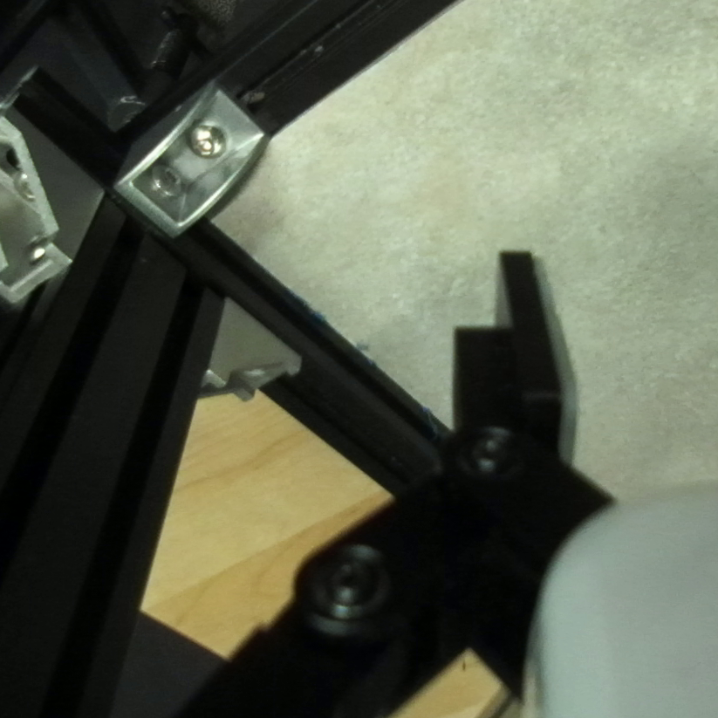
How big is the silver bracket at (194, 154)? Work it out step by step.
Physical size ≈ 3.4 cm
Opposite edges: (139, 210), (240, 109)
Size in the image = √((240 − 139)² + (210 − 109)²) = 143 px
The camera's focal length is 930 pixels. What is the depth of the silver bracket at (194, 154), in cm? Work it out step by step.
Distance = focal length × physical size / size in the image = 930 × 3.4 / 143 = 22.1 cm
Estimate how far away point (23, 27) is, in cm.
29.6
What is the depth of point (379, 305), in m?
0.266
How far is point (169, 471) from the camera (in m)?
0.191
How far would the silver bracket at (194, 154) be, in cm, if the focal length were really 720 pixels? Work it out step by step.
Distance = focal length × physical size / size in the image = 720 × 3.4 / 143 = 17.1 cm
